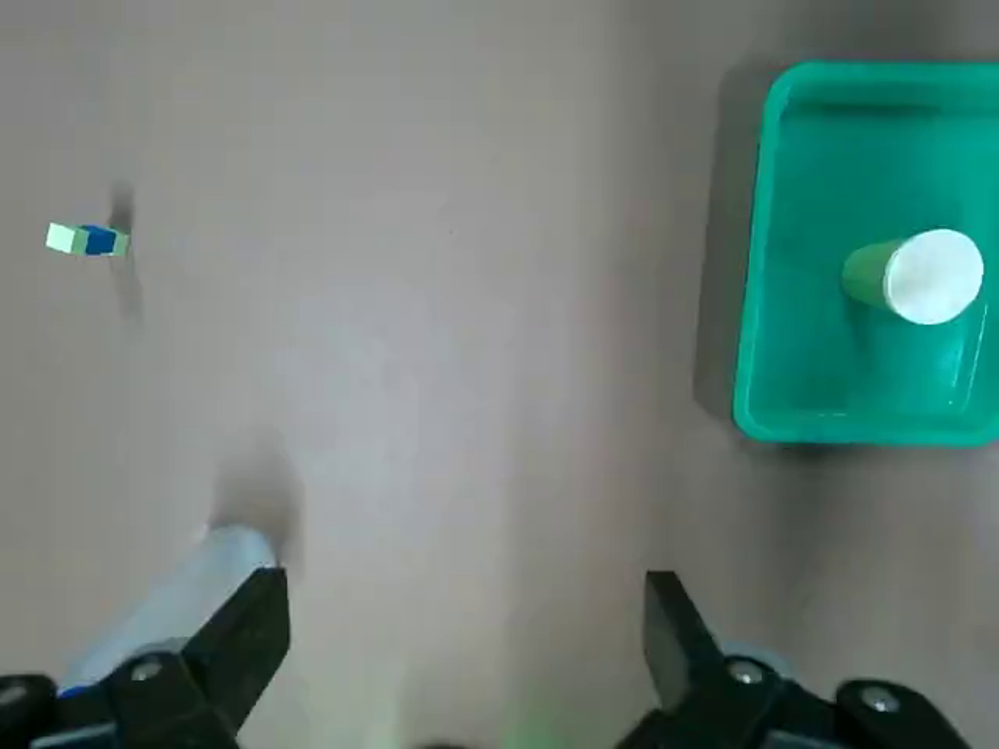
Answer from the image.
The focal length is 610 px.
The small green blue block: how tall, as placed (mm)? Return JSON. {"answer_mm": 58}
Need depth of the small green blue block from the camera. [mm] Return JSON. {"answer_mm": 516}
